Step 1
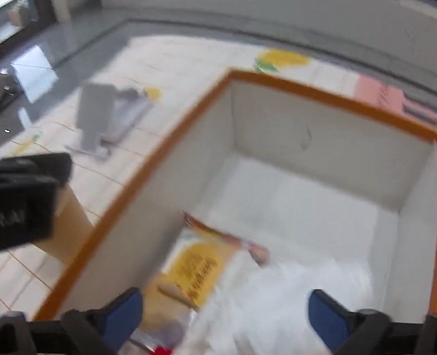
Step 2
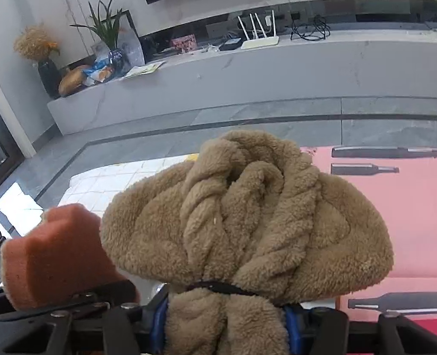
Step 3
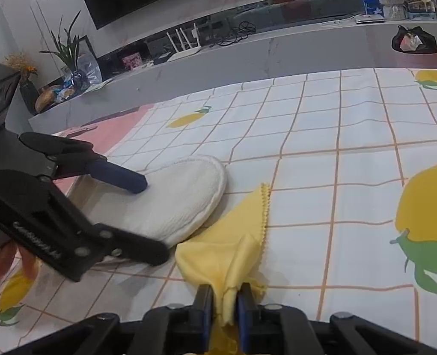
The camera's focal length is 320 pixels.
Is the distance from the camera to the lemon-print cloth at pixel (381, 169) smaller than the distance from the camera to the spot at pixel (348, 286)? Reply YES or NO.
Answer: NO
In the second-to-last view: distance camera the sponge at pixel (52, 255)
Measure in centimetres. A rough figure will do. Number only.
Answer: 15
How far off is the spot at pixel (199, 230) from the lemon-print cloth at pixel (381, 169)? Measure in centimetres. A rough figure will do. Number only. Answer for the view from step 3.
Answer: 14
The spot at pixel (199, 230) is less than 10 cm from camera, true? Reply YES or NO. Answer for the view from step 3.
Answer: NO
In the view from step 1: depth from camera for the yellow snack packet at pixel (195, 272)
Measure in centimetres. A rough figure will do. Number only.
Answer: 24
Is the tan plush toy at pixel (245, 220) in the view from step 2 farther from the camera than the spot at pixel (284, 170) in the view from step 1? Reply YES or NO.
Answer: NO
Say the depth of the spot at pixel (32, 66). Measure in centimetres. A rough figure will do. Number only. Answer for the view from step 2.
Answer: 207
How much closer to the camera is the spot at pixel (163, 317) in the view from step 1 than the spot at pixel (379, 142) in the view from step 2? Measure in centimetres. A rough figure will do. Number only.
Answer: 90
